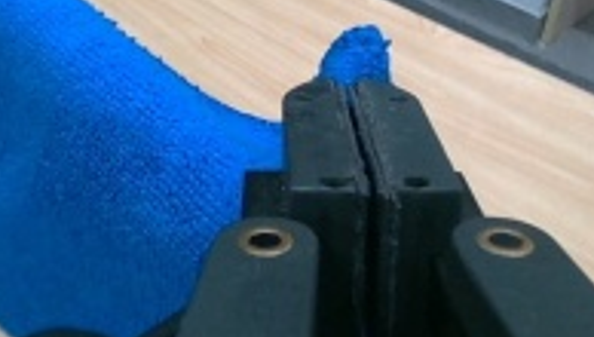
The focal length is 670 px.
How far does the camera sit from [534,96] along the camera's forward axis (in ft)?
1.80

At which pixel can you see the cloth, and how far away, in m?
(38,154), 0.154 m

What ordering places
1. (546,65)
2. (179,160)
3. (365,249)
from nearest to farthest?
(365,249), (179,160), (546,65)

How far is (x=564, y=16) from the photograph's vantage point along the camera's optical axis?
5.555 feet

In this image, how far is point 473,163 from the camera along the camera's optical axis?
0.49 meters

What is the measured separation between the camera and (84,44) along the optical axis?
6.01 inches

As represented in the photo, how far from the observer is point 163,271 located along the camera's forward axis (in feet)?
0.44

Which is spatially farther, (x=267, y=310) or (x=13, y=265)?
(x=13, y=265)

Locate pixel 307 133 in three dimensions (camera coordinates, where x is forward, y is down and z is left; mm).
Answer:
(89, -5, -1)

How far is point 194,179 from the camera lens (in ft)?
0.42

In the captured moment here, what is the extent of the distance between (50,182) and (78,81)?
0.084 feet

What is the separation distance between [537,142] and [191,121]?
1.401 feet

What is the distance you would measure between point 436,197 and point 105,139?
8.2 cm

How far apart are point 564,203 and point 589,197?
2.1cm

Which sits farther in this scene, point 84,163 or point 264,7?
point 264,7

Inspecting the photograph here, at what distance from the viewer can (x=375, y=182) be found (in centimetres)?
8.2

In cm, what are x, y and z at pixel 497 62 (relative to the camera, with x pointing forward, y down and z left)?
(58.6, -9.4, -17.8)

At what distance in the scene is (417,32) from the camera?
2.029 ft
